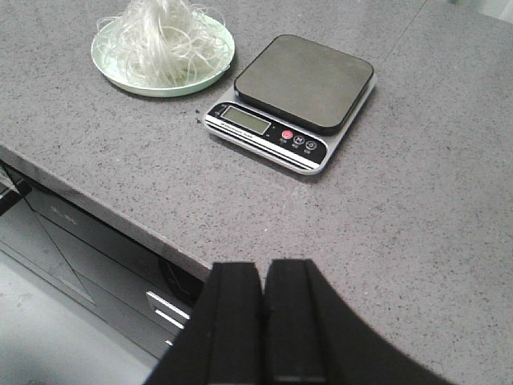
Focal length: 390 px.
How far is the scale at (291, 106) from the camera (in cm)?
45.9
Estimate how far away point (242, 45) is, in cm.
56.9
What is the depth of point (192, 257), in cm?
35.8
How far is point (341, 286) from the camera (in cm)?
35.0
